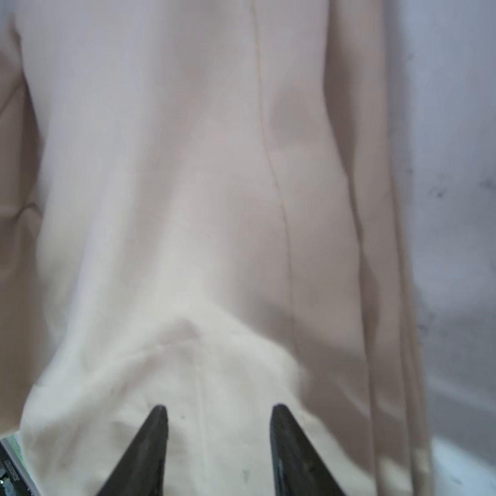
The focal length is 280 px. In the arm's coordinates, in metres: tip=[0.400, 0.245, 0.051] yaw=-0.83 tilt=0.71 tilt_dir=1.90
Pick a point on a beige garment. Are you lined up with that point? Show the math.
Beige garment: pixel (156, 286)
Going straight down, the gripper lands at: (253, 382)
Gap right in the picture ≈ -0.041 m
Gap up in the picture ≈ 0.035 m
Picture right, in the arm's axes = (cos(yaw), sin(yaw)) = (cos(-0.83), sin(-0.83)) = (0.675, -0.738)
Picture up, in the arm's axes = (-sin(yaw), cos(yaw)) = (0.738, 0.675)
Move = gap right × picture right + gap up × picture up = -0.041 × (0.675, -0.738) + 0.035 × (0.738, 0.675) = (-0.002, 0.054) m
Target = tip + move = (0.400, 0.245) + (-0.002, 0.054) = (0.398, 0.299) m
Distance to move = √((-0.002)² + 0.054²) = 0.054 m
Lined up (within 0.02 m)? 0.054 ≥ 0.02, so no
